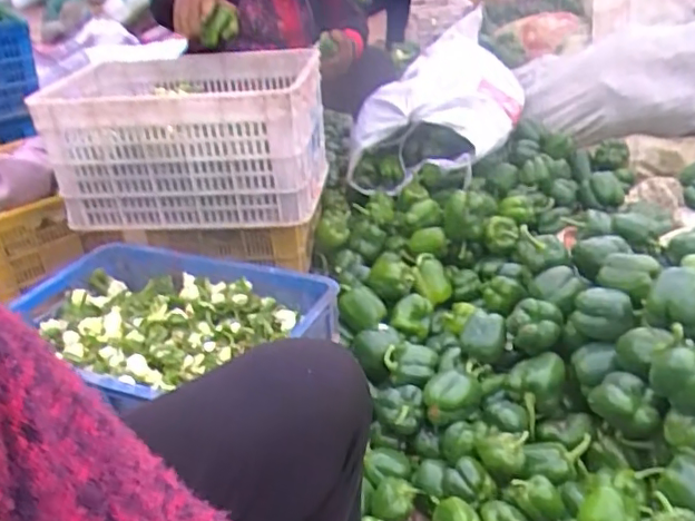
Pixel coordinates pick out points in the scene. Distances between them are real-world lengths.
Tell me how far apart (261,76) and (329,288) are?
595mm

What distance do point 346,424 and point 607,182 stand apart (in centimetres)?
115.3

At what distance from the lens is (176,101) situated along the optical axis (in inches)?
43.93

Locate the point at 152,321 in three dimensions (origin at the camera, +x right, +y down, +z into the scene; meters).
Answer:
(-0.328, 0.102, 1.059)

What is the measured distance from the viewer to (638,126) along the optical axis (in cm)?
167.7

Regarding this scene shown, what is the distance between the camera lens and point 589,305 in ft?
3.253

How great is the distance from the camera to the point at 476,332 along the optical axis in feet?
3.506

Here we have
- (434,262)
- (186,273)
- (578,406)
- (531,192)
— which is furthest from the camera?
(531,192)

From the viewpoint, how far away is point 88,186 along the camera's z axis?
1.282 meters

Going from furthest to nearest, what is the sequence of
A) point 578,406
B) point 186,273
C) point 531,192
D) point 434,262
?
point 531,192 → point 434,262 → point 186,273 → point 578,406

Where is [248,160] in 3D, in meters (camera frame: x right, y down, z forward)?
(-0.186, -0.188, 1.193)

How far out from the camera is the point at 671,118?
1653mm

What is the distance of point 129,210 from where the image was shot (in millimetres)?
1310

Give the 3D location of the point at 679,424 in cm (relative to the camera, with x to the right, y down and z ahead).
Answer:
(42.6, 21.0, 80.8)

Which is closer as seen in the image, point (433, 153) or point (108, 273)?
point (108, 273)

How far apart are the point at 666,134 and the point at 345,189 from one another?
0.883m

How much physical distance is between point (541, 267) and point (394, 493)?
18.75 inches

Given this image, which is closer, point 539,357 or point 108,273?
point 539,357

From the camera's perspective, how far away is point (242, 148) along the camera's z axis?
3.887 ft

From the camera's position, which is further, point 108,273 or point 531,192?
point 531,192

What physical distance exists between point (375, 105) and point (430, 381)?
859 millimetres

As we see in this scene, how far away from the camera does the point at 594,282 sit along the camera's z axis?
106.4 centimetres

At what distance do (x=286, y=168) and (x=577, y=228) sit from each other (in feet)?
2.115
